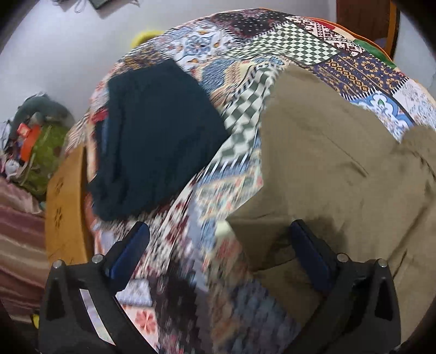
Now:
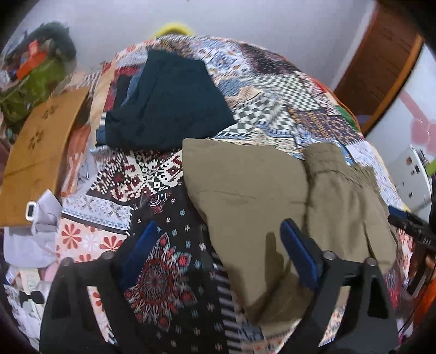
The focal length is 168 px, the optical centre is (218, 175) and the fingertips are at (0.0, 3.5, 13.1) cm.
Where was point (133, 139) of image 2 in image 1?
[120, 208]
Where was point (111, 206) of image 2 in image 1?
[129, 286]
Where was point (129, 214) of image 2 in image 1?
[149, 289]
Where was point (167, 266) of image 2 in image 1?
out of view
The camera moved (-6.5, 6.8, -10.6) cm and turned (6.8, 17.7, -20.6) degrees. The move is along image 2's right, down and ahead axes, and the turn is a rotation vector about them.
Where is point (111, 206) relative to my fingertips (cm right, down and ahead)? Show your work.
Same point in image 1: (129, 286)
Lens distortion: too large to triangulate
Depth ≈ 21.4 cm
Right of the camera ≈ -16.2 cm
Down from the camera ≈ 4.7 cm
Offset = (right, down, depth) − fingertips = (-16.2, 4.7, 21.4) − (0.0, 3.5, 13.1) = (-16.2, 1.2, 8.3) cm
Between the fingers? no
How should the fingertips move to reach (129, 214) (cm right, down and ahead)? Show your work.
Same point in image 1: (149, 289)
Lens distortion: too large to triangulate
Depth ≈ 22.6 cm
Right of the camera ≈ -13.6 cm
Down from the camera ≈ 6.1 cm
Offset = (right, down, depth) − fingertips = (-13.6, 6.1, 22.6) − (0.0, 3.5, 13.1) = (-13.6, 2.6, 9.5) cm
Between the fingers? no
